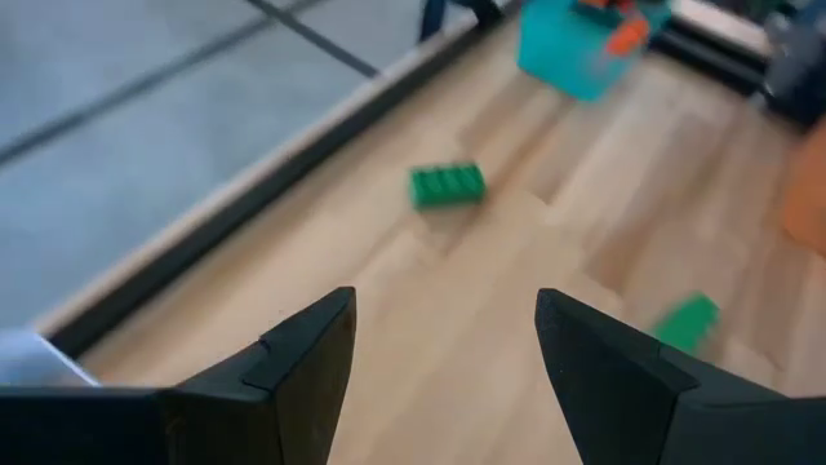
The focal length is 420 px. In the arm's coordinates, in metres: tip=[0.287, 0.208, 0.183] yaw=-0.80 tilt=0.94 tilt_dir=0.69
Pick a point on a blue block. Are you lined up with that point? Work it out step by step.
Blue block: pixel (563, 39)
Where the gripper would land if it went straight down: (401, 435)
Gap right in the image: about 0.163 m
Gap up in the image: about 0.380 m
Image right, in the arm's axes = (cos(yaw), sin(yaw)) = (cos(-0.80), sin(-0.80)) = (0.697, -0.717)
Image up, in the arm's axes = (-sin(yaw), cos(yaw)) = (0.717, 0.697)
Move = gap right * image right + gap up * image up = 0.163 * (0.697, -0.717) + 0.380 * (0.717, 0.697) = (0.386, 0.148) m
New position = tip + move = (0.287, 0.208) + (0.386, 0.148) = (0.673, 0.356) m
Length of the move = sqrt(0.386^2 + 0.148^2) = 0.413 m
Lined up (within 0.02 m)? 0.413 >= 0.02, so no
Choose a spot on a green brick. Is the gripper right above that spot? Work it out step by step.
Green brick: pixel (448, 185)
Where the gripper would land if it went straight down: (401, 435)
Gap right in the image: about 0.035 m
Gap up in the image: about 0.197 m
Image right, in the arm's axes = (cos(yaw), sin(yaw)) = (cos(-0.80), sin(-0.80)) = (0.697, -0.717)
Image up, in the arm's axes = (-sin(yaw), cos(yaw)) = (0.717, 0.697)
Move = gap right * image right + gap up * image up = 0.035 * (0.697, -0.717) + 0.197 * (0.717, 0.697) = (0.166, 0.112) m
New position = tip + move = (0.287, 0.208) + (0.166, 0.112) = (0.453, 0.320) m
Length of the move = sqrt(0.166^2 + 0.112^2) = 0.200 m
Lined up (within 0.02 m)? 0.200 >= 0.02, so no
